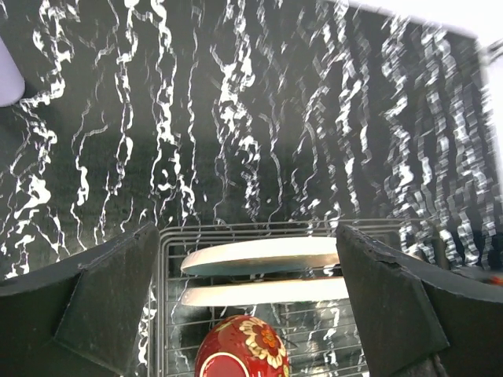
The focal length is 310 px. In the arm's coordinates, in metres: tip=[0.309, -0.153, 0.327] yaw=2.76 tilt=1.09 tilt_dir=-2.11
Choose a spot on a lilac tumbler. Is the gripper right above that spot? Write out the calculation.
Lilac tumbler: at (11, 93)
Spot straight below the gripper: (184, 246)
Gap right in the picture ~ -0.234 m
Gap up in the picture ~ 0.188 m
Picture right, in the arm's axes = (cos(yaw), sin(yaw)) = (cos(2.76), sin(2.76)) = (-0.928, 0.372)
Picture up, in the arm's axes = (-sin(yaw), cos(yaw)) = (-0.372, -0.928)
Move = gap right * picture right + gap up * picture up = -0.234 * (-0.928, 0.372) + 0.188 * (-0.372, -0.928) = (0.147, -0.262) m
Goal = tip + move = (0.309, -0.153) + (0.147, -0.262) = (0.456, -0.415) m
Distance to move = sqrt(0.147**2 + (-0.262)**2) = 0.300 m
Lined up (within 0.02 m)? 0.300 >= 0.02, so no
